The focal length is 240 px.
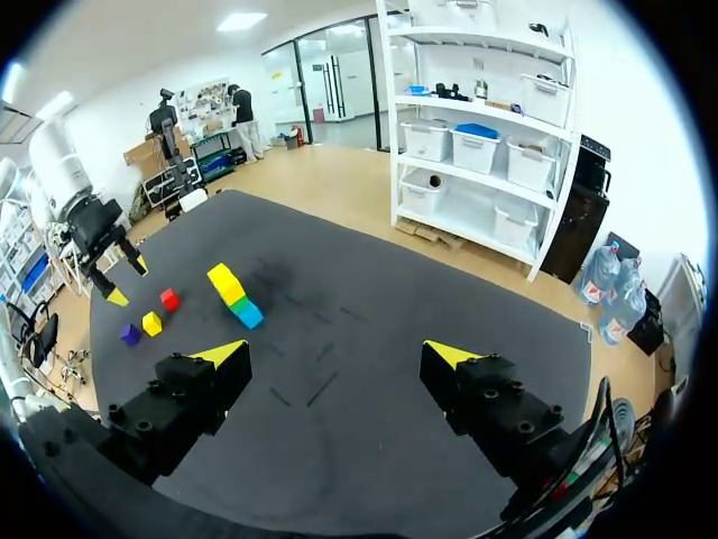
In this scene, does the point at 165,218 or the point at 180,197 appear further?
the point at 165,218

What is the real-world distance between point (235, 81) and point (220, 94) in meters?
0.405

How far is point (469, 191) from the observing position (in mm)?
1640

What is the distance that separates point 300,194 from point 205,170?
2313 millimetres

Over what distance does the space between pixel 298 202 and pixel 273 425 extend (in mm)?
2252

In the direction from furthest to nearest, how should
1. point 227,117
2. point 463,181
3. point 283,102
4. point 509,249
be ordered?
point 283,102, point 227,117, point 463,181, point 509,249

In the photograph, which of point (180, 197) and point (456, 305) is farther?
point (180, 197)

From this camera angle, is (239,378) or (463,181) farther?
(463,181)

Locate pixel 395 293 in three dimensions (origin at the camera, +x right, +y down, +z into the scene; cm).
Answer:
(8.3, 5.1, 37.5)

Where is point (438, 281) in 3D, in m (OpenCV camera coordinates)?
(0.161, 0.033, 0.384)

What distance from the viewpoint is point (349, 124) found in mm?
3436

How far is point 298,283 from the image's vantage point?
16.36 inches

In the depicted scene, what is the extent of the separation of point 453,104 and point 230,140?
4.246 m

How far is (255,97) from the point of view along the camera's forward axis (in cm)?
365.3

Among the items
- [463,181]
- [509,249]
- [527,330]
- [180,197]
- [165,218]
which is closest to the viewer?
[527,330]

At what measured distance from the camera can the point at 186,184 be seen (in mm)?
2196

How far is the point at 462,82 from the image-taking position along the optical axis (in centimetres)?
115.1

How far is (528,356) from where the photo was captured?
0.814 ft

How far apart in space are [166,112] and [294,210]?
243.7 cm

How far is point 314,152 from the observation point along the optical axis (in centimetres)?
368.2

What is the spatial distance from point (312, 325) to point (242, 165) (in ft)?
13.971

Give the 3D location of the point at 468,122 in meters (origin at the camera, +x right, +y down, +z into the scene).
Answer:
(0.880, -0.982, 1.299)

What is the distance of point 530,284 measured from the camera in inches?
45.78
